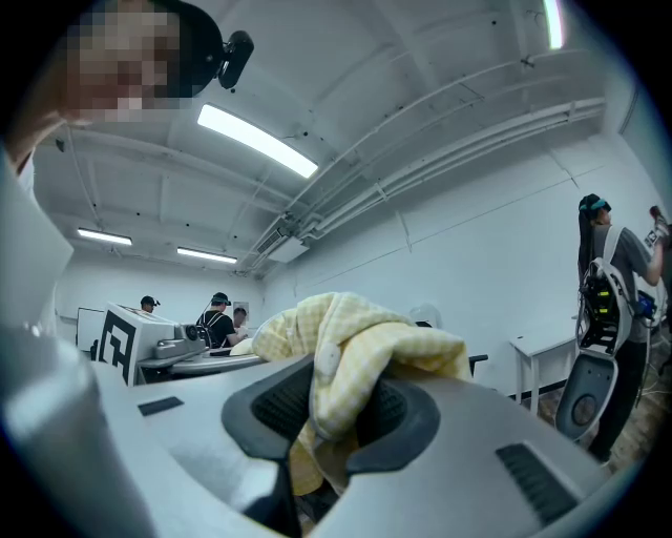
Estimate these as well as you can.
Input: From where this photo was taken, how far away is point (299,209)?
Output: 259 cm.
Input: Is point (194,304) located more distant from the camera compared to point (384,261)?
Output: Yes.
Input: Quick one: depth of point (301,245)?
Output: 275 cm.
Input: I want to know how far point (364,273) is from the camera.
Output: 224 cm.
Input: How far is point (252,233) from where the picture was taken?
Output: 297 cm.
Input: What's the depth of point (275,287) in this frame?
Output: 386 cm.
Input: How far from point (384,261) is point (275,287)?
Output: 288 cm.
